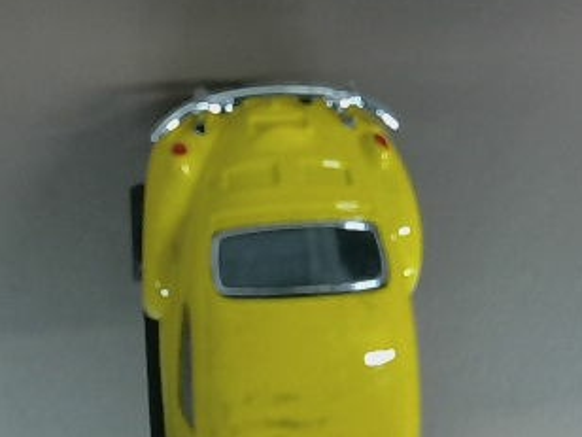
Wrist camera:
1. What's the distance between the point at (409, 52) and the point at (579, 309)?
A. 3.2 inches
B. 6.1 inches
A.
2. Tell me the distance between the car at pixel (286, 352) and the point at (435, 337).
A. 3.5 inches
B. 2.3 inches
A.
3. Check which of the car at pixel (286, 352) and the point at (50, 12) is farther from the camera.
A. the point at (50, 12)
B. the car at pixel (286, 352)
A.
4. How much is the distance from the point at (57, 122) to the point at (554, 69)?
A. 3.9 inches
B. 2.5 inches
A.
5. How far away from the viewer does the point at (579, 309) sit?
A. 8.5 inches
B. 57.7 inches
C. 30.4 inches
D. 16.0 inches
A.
